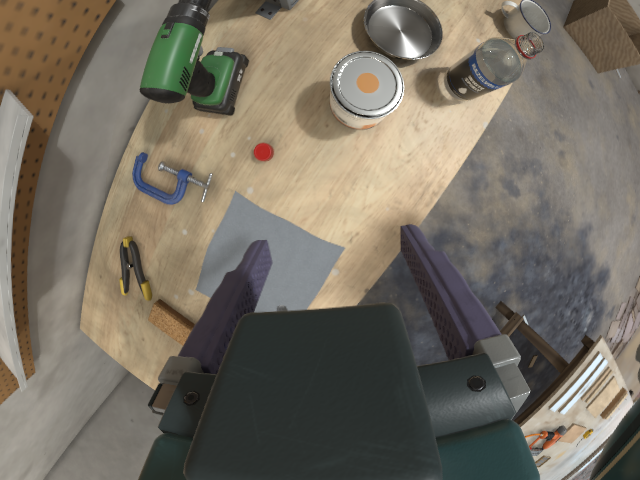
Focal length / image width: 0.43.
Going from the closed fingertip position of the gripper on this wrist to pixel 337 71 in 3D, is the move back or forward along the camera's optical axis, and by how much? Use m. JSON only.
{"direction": "forward", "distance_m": 0.170}

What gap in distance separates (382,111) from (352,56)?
0.306 feet

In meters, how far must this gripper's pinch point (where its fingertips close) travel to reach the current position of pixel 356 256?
0.371

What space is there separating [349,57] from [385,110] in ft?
0.310

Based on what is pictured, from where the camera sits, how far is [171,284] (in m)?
0.564

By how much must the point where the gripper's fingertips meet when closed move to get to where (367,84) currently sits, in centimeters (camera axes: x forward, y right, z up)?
(17.5, 5.8, 22.2)

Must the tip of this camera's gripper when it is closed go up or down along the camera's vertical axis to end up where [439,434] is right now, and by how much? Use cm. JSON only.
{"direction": "down", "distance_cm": 3.5}

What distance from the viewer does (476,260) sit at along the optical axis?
1440 mm

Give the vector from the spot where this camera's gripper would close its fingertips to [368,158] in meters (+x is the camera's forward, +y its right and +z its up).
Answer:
(0.316, 0.080, 0.152)

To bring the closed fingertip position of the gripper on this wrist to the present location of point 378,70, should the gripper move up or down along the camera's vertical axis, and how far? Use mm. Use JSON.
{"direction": "up", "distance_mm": 245}

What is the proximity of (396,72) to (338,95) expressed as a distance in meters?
0.093

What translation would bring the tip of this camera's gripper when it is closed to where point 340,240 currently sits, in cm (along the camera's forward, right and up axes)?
(35.8, 3.0, 0.2)

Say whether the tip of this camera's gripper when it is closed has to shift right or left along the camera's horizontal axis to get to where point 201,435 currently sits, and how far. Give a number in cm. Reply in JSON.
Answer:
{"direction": "left", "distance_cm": 2.4}

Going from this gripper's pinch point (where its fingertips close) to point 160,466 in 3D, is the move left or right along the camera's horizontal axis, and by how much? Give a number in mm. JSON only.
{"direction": "left", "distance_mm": 42}

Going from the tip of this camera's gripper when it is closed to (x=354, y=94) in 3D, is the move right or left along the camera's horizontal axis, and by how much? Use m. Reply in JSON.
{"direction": "right", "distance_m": 0.039}

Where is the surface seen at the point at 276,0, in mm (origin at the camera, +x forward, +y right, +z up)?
(382, -83, 456)

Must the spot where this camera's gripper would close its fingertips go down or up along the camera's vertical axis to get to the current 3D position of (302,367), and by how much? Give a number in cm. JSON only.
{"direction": "down", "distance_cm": 1.6}

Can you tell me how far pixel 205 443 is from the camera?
0.026 m

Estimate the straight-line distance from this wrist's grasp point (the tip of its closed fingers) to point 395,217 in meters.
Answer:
0.371

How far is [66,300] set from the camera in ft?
1.686
